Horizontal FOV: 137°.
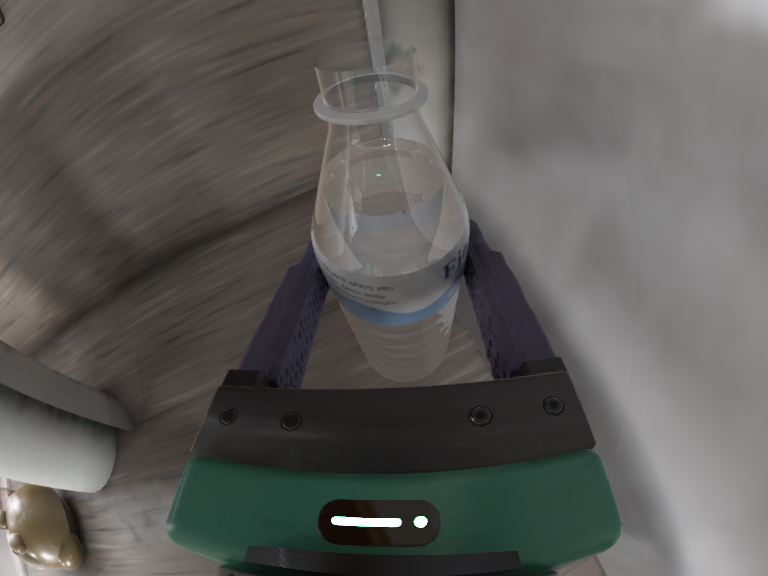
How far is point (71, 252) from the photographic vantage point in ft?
0.745

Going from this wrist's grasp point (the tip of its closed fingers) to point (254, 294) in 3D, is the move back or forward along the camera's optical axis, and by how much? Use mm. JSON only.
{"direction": "forward", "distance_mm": 107}

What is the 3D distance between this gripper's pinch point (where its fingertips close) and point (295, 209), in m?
0.193

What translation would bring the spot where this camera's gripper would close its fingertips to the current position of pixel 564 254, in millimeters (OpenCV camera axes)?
(147, -2, 75)

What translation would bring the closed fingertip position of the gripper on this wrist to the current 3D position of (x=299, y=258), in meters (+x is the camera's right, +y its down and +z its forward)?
(-0.084, -0.001, 0.121)

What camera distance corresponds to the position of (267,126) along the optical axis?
0.255 meters

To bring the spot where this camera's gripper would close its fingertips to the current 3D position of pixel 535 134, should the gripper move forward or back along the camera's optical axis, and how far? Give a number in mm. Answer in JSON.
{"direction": "forward", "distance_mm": 46}

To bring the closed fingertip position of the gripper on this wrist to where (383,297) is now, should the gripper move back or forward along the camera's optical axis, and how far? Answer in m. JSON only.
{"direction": "back", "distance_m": 0.055}

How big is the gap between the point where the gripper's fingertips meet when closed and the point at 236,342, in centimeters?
17.2

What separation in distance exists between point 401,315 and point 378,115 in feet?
0.247

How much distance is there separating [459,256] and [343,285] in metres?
0.043

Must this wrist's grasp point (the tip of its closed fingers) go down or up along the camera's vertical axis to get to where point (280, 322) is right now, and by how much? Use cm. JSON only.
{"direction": "down", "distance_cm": 3.8}

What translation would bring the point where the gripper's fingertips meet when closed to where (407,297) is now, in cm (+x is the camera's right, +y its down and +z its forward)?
(0.2, 3.0, -5.5)

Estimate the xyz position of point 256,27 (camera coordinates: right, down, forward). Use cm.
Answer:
(-9.9, -20.3, 17.7)

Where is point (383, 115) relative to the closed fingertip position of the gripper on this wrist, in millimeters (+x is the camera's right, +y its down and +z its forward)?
(-6, -14, -98)

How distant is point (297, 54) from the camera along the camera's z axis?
21.2 cm

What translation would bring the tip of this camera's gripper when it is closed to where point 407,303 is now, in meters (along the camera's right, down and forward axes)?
(0.003, 0.032, -0.051)

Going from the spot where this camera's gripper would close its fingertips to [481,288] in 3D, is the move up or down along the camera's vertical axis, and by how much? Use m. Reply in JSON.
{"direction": "down", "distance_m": 0.027}

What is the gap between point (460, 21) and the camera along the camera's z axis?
21.5 cm

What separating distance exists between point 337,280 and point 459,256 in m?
0.044
